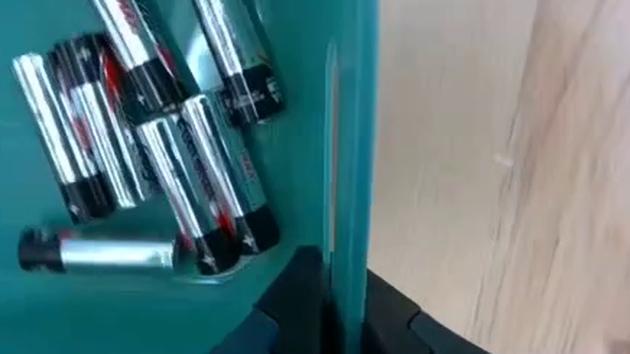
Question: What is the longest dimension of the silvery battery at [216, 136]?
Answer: Roughly 4.5 centimeters.

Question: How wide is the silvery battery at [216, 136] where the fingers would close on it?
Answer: Roughly 1.2 centimeters.

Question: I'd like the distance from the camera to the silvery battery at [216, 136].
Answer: Roughly 12.5 centimeters.

